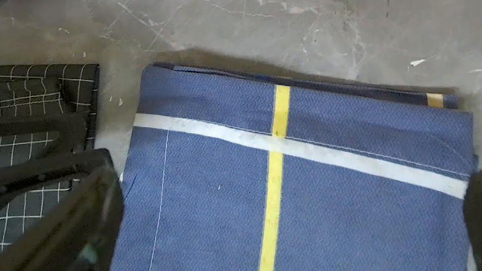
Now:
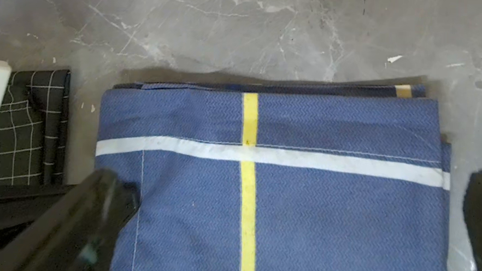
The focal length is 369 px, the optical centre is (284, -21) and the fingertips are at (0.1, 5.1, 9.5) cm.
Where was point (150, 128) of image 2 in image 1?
[177, 109]
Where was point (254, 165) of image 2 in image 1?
[282, 156]
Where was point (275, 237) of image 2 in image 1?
[298, 229]
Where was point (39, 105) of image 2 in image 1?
[70, 97]
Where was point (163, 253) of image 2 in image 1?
[184, 231]
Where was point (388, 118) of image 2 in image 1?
[421, 126]
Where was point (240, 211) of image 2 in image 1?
[265, 199]
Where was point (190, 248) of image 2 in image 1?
[213, 229]
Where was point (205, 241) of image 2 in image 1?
[228, 224]
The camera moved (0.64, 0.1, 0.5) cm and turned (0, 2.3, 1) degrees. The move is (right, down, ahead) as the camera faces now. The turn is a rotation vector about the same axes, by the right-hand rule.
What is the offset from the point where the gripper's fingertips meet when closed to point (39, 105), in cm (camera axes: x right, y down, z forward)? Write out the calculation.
Match in image 1: (70, 97)
Lens distortion: small
With the camera's turn undone = (70, 97) rotated by (0, -2.3, -1) degrees = (52, 104)
Shift in x = 52 - 39 = 13 px
Pixels from centre = 52 - 284 = -232 px
Depth = (focal length · move right - pixels from centre · move ahead) / shift = (369 · 0.64 - (-232) · 0.5) / 13 = (236.16 - (-116)) / 13 = 352.16 / 13 = 27.1 cm
Right of the camera ≈ -18.1 cm
Down from the camera ≈ 8.6 cm
Offset = (right, down, depth) - fingertips = (-18.1, 8.6, 27.1) - (0.1, 5.1, 9.5) = (-18.2, 3.5, 17.6) cm
Between the fingers? no
